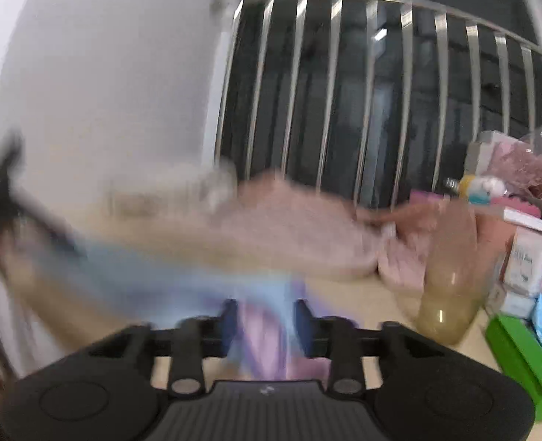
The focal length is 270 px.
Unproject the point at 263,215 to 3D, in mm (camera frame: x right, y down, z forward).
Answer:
(-22, -14, 780)

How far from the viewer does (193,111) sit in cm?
101.5

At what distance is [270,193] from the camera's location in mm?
915

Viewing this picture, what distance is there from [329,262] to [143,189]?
0.474 m

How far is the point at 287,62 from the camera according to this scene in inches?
35.78

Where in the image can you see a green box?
(523, 365)

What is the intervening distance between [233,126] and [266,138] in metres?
0.180

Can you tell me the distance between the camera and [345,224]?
2.494ft

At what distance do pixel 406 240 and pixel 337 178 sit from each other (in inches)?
15.11

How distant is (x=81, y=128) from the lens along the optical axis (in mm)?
563

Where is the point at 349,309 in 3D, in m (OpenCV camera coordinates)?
(0.092, 0.103, 0.298)

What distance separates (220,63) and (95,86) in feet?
2.049

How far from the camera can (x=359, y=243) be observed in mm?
575

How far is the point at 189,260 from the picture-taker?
403 millimetres

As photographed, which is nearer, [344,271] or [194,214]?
[344,271]

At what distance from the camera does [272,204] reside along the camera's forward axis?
913mm

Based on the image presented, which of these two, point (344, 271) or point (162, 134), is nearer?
point (344, 271)

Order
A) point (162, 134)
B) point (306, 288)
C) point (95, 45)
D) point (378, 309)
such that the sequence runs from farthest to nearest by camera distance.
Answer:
point (162, 134) > point (95, 45) > point (306, 288) > point (378, 309)

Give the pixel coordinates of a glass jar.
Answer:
[449,284]
